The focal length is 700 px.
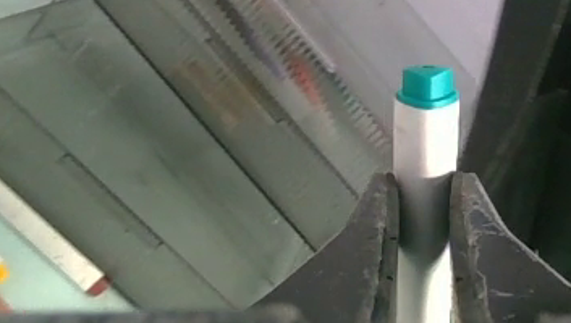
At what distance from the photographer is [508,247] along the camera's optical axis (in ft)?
0.317

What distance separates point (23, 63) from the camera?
1.626 feet

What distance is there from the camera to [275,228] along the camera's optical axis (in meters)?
0.503

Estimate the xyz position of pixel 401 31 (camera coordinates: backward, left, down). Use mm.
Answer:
(-551, -94, -105)

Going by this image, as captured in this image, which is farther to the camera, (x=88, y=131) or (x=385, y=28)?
(x=385, y=28)

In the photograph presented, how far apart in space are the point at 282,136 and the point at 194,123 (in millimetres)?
80

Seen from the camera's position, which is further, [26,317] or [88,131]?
[88,131]

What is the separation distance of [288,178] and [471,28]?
7.60 inches

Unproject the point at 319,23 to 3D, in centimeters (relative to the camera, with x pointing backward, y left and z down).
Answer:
(-52.2, -2.6, -10.3)

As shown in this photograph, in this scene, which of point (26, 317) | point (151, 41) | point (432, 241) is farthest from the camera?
point (151, 41)

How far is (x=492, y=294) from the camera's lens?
80 mm

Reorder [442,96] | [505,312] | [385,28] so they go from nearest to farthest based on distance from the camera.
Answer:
[505,312] < [442,96] < [385,28]

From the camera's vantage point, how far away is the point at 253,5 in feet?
1.549

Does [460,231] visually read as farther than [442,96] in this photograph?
No

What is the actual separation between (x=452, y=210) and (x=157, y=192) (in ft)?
1.326

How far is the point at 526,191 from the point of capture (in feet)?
0.663

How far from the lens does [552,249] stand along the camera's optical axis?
215mm

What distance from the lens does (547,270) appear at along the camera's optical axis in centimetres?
8.7

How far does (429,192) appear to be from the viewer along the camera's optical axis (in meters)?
0.129

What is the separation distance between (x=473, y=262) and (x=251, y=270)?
0.431 metres

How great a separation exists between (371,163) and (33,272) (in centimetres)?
20.2

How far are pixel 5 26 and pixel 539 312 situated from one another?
485 millimetres

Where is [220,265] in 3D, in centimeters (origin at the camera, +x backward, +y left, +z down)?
(-50.3, 4.1, 7.1)
